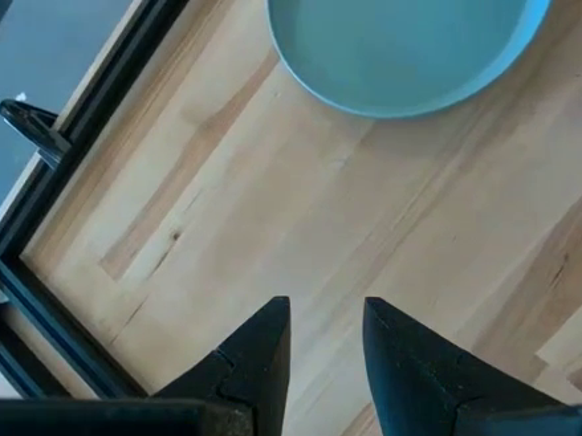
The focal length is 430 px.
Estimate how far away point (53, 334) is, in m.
0.356
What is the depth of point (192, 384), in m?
0.062
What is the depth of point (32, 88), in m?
1.470
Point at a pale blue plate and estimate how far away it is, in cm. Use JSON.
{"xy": [391, 58], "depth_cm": 30.2}
